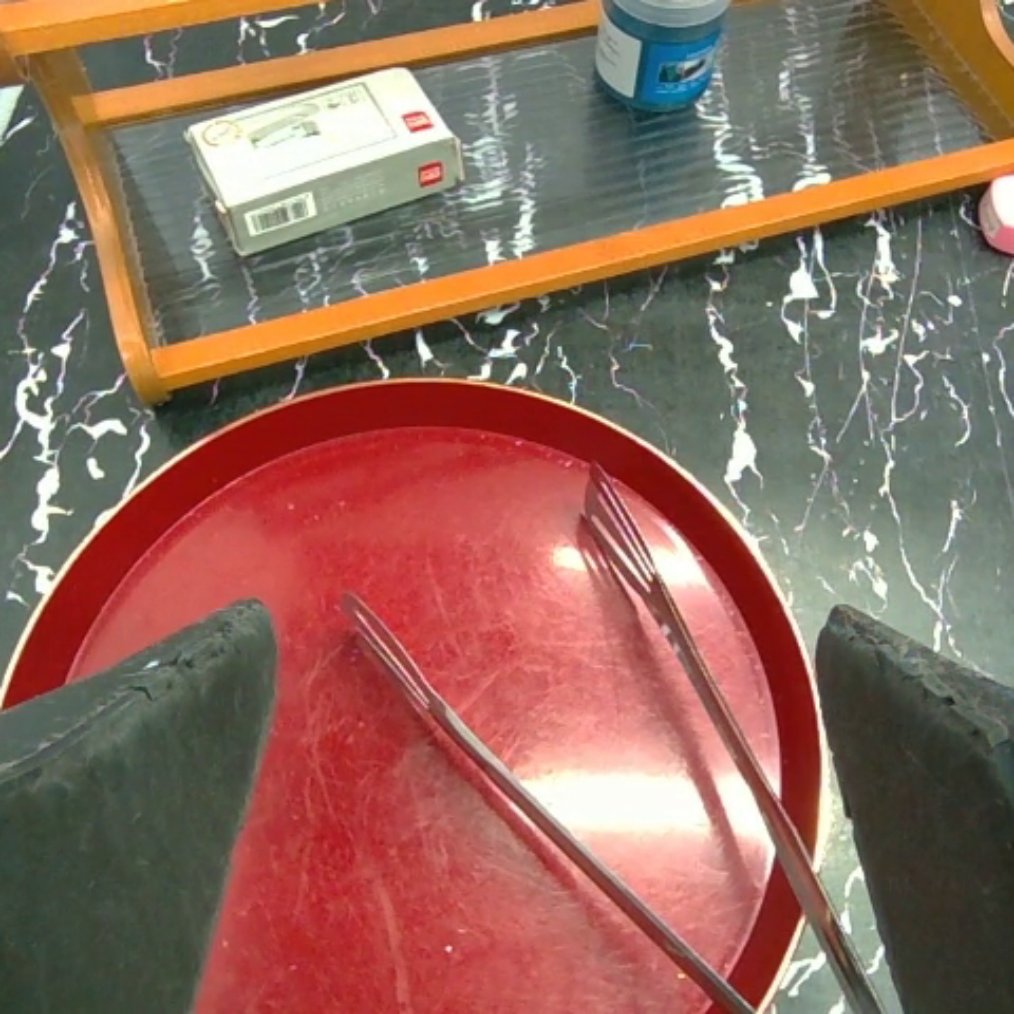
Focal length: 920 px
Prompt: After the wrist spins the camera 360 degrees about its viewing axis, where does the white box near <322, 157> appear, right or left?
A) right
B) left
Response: B)

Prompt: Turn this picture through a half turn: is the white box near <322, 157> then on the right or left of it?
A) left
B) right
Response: B)

